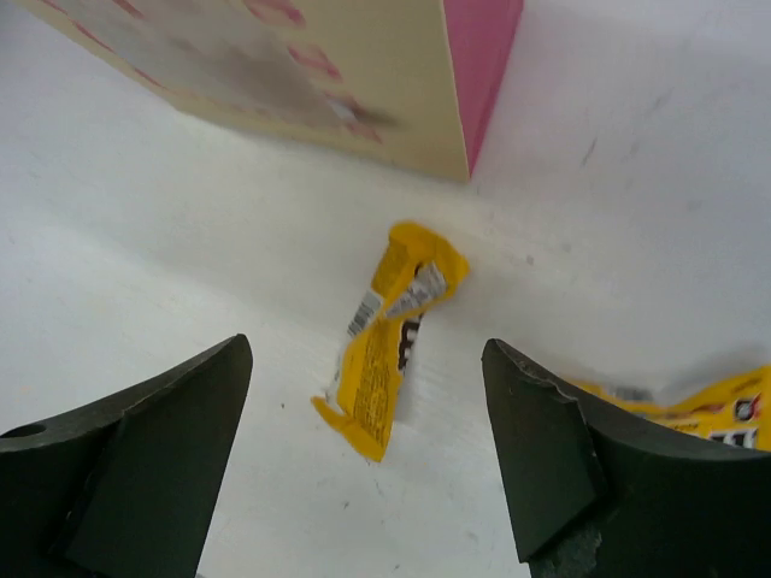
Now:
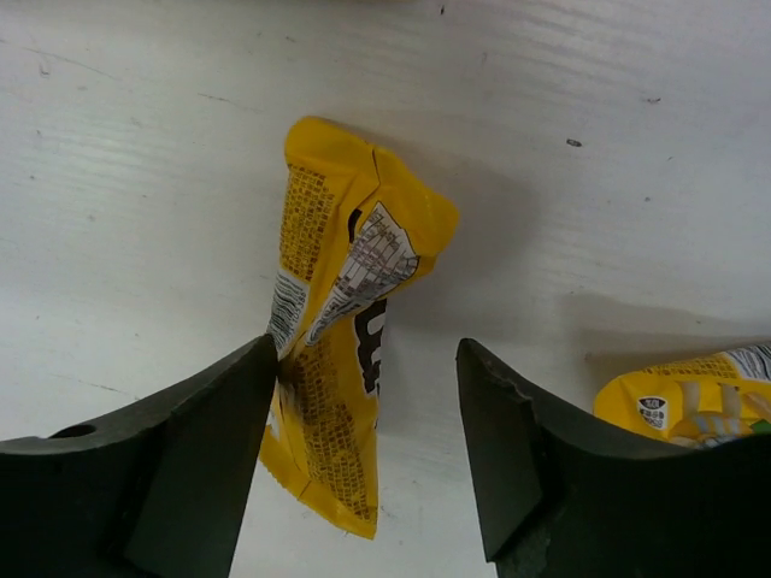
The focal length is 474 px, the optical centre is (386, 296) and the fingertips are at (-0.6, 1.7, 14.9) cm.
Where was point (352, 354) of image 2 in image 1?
[396, 344]
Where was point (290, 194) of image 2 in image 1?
[386, 253]
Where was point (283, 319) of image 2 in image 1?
[362, 318]
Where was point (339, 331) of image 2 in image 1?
[394, 324]
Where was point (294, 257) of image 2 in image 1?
[380, 283]
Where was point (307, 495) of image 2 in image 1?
[345, 430]
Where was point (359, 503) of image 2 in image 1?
[379, 432]
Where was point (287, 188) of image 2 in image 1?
[385, 250]
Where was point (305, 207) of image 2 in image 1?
[393, 260]
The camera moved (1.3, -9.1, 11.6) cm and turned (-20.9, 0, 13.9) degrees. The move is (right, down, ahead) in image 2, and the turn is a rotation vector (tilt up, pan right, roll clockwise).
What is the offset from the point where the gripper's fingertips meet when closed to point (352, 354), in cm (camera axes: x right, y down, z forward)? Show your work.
In image 1: (396, 344)
Lens distortion: small
Corrected for the turn = (396, 344) rotated by (20.9, 0, -13.9) degrees = (386, 166)
Parallax in y = 166 − 354 = -188 px
Pixels from centre = 166 − 296 = -130 px
Depth = (focal length × move down − pixels from centre × move ahead) ÷ parallax = (474 × (-9.1) − (-130) × 11.6) ÷ (-188) = (-4313.4 − (-1508)) ÷ (-188) = -2805.4 ÷ (-188) = 14.9 cm
Right of the camera = (x − centre x) × depth ÷ focal length = (352 − 386) × 14.9 ÷ 474 = -1.1 cm
Down from the camera = (y − centre y) × depth ÷ focal length = (354 − 296) × 14.9 ÷ 474 = 1.8 cm
Offset = (right, down, depth) − fingertips = (-1.1, 1.8, 14.9) − (-0.6, 1.7, 14.9) = (-0.5, 0.1, 0.0) cm
Would closing now pinch that exact spot? yes
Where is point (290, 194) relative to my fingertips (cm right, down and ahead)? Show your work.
In image 1: (386, 253)
Lens distortion: small
Corrected for the turn = (386, 253) rotated by (20.9, 0, -13.9) degrees = (352, 67)
Parallax in y = 67 − 194 = -127 px
Pixels from centre = 67 − 296 = -229 px
Depth = (focal length × move down − pixels from centre × move ahead) ÷ parallax = (474 × (-9.1) − (-229) × 11.6) ÷ (-127) = (-4313.4 − (-2656.4)) ÷ (-127) = -1657 ÷ (-127) = 13.0 cm
Right of the camera = (x − centre x) × depth ÷ focal length = (290 − 386) × 13.0 ÷ 474 = -2.6 cm
Down from the camera = (y − centre y) × depth ÷ focal length = (194 − 296) × 13.0 ÷ 474 = -2.8 cm
Offset = (right, down, depth) − fingertips = (-2.6, -2.8, 13.0) − (-0.6, 1.7, 14.9) = (-2.0, -4.5, -1.9) cm
Would closing now pinch that exact spot? no
